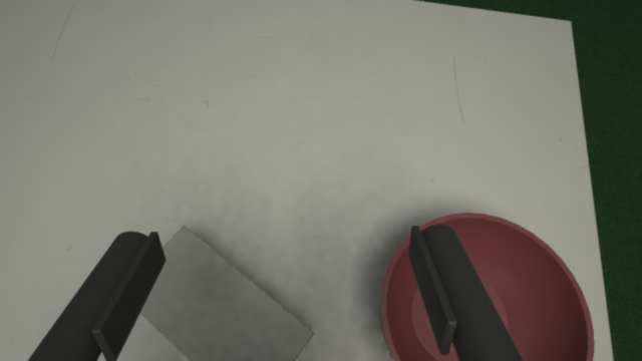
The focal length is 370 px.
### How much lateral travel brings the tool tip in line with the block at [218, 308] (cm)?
Left by 4.4 cm

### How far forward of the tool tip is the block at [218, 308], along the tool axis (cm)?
5.0 cm

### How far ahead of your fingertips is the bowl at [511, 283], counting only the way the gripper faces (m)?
0.070 m

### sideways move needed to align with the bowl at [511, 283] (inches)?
Right by 4.9 in

